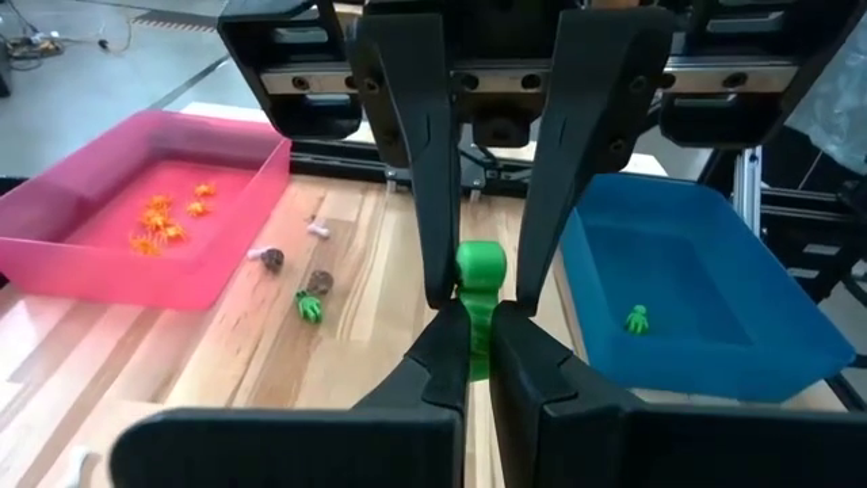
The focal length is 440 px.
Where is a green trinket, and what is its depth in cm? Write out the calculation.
Pixel: (476, 265)
Opposite edges: (481, 240), (481, 380)
Apparent size = 380 - 240 = 140 px
True size ≈ 3.3 cm
Distance = focal length * true size / apparent size = 440 * 3.3 / 140 = 10.4 cm
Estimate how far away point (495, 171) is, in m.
0.58
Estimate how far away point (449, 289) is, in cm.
10.9
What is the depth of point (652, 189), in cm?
52.1
